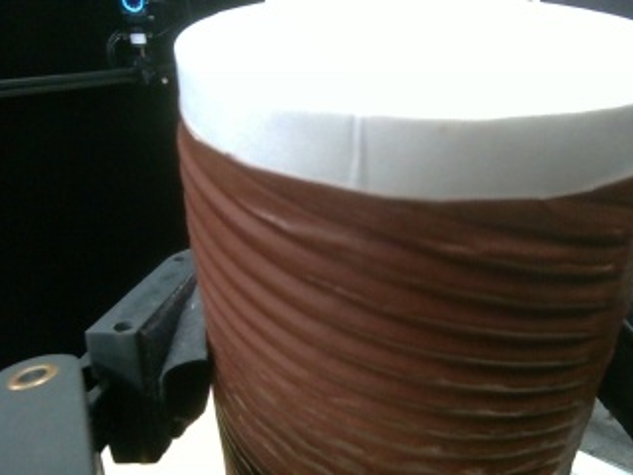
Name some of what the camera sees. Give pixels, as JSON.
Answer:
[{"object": "cup", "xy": [426, 258]}]

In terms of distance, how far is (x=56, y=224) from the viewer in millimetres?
1106

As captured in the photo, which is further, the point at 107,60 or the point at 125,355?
the point at 107,60

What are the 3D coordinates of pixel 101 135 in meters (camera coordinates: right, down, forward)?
(-0.552, -0.264, 1.149)

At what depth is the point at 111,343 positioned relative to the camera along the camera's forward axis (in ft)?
0.219

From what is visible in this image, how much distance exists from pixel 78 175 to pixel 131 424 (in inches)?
47.59

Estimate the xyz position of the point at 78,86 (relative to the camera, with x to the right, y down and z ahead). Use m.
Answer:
(-0.575, -0.367, 1.080)

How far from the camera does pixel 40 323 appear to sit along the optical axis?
1.123 meters

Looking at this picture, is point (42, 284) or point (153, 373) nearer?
point (153, 373)

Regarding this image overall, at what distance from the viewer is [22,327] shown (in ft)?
3.575

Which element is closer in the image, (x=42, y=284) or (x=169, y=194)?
(x=42, y=284)

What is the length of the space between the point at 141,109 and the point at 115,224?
0.327 metres

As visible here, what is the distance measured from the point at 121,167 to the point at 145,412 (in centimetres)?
126.8

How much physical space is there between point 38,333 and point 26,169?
1.348ft

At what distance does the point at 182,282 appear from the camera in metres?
0.081

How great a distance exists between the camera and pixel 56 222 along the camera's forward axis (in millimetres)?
1105

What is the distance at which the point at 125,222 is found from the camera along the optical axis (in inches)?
49.61

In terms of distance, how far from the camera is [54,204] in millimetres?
1090
